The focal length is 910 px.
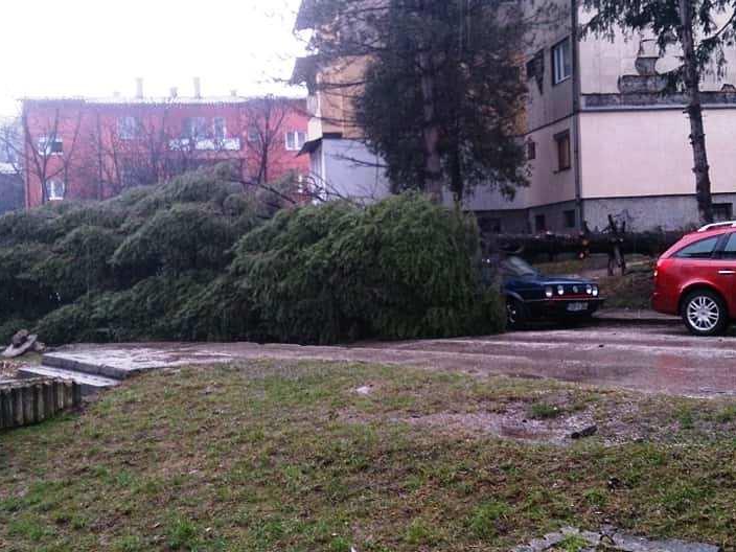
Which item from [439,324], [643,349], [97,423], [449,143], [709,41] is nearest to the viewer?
[97,423]

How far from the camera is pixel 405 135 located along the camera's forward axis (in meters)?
26.3

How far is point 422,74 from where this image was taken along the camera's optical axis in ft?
81.8

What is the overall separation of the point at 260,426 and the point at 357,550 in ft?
9.16

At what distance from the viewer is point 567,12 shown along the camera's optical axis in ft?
87.1

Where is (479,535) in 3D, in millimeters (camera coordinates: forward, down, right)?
(5093, 1455, 624)

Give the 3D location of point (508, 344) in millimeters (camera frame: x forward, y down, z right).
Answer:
(14063, 1060, 2176)

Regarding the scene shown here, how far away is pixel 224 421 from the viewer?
26.9 ft

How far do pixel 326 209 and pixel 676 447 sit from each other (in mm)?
12836

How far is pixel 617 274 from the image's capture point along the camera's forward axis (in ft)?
71.9

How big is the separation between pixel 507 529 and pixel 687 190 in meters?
26.2

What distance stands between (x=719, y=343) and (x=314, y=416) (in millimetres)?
6957

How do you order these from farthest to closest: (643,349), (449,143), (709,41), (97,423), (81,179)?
(81,179)
(449,143)
(709,41)
(643,349)
(97,423)

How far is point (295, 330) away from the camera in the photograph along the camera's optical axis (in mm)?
17210

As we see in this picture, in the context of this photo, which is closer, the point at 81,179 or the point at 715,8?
the point at 715,8

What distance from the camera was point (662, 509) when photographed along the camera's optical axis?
195 inches

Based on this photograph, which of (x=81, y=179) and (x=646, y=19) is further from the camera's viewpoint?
(x=81, y=179)

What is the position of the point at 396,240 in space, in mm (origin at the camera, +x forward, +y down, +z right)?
(16557, -637, 524)

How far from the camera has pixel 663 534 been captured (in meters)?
4.74

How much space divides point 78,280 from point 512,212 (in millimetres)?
18869

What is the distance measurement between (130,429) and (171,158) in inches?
1217

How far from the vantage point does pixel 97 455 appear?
799 centimetres

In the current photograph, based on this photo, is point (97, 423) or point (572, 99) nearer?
point (97, 423)
